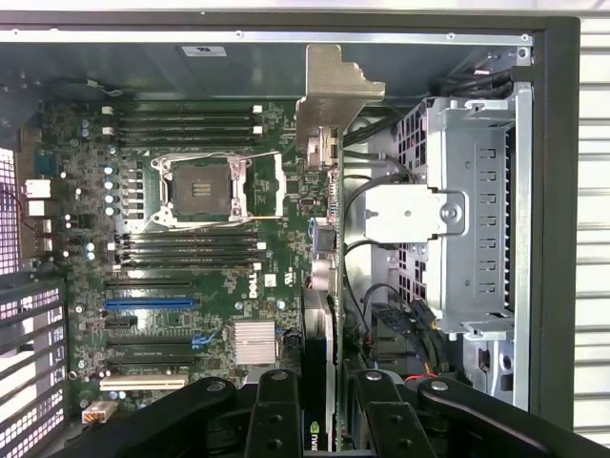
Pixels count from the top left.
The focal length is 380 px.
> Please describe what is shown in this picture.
The picture shows the interior of an open desktop computer case, with a green motherboard on the left, metal brackets on the right and a black robotic gripper at the bottom holding a graphics card.
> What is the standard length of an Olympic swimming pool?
50 metres
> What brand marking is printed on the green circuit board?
DELL
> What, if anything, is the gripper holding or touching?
The gripper is holding a graphics card on its edge between its black fingers.
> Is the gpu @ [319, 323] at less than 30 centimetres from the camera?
Yes.
